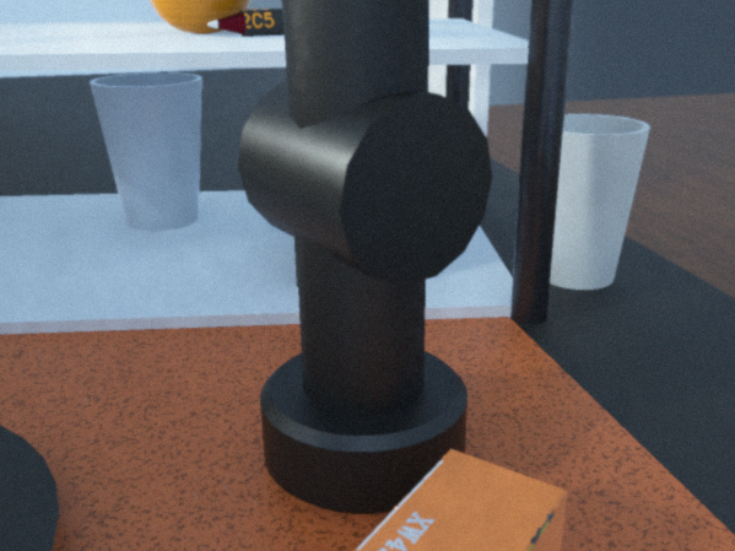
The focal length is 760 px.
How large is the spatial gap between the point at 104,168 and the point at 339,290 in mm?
607

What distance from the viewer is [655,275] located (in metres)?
0.509

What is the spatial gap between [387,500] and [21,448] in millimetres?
148

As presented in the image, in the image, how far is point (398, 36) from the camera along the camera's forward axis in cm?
23.9

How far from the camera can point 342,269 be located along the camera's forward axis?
0.266 meters

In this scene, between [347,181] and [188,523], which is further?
[188,523]

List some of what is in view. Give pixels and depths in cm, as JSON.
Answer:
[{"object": "cup", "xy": [594, 196], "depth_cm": 45.8}]

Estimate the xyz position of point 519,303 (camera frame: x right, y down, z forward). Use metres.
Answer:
(0.089, 0.016, 0.439)

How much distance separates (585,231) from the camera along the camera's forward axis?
1.538 ft

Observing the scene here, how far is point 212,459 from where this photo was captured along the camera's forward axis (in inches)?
12.64

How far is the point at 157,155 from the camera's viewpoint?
0.555 m

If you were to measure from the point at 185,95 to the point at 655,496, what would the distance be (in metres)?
0.415

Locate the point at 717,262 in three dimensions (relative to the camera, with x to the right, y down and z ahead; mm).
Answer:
(1104, -42, 2375)

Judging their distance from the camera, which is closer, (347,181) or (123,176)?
(347,181)

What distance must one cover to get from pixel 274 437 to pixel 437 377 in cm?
7.1

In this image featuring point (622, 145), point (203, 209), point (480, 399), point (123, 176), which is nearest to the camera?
point (480, 399)

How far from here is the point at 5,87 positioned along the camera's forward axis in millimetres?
1378

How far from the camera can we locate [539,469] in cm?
31.2
